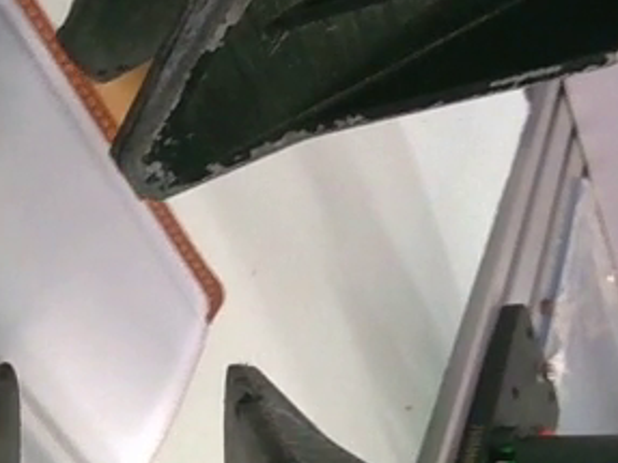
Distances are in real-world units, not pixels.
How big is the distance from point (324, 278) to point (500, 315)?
0.16m

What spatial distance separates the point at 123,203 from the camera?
198 mm

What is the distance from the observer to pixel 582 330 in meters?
0.56

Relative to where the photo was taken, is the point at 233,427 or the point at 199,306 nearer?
the point at 233,427

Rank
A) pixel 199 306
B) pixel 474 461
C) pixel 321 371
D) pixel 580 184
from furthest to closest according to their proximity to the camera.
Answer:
pixel 580 184
pixel 474 461
pixel 321 371
pixel 199 306

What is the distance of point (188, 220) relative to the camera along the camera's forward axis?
0.782ft

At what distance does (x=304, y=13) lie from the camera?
13.3cm

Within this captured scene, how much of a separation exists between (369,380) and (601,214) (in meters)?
0.38

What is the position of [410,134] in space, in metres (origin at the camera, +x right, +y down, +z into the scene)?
(0.038, -0.038, 0.387)

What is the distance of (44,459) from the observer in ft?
0.56

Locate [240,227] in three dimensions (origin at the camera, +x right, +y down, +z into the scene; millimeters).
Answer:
(-20, -1, 261)

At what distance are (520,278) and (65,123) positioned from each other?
0.33 metres

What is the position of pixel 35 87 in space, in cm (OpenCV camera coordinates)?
(-5.5, -2.9, 18.1)

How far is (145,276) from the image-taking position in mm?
201

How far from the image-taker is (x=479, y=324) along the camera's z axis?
41.9 centimetres

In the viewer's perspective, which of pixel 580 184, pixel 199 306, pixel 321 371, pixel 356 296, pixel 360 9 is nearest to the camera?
pixel 360 9

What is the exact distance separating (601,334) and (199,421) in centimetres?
42.6

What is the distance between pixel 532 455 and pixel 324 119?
0.26 meters

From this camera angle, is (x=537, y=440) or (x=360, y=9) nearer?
(x=360, y=9)

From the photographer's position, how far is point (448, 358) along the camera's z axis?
1.303ft

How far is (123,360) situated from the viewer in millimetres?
192

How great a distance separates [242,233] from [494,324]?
201mm
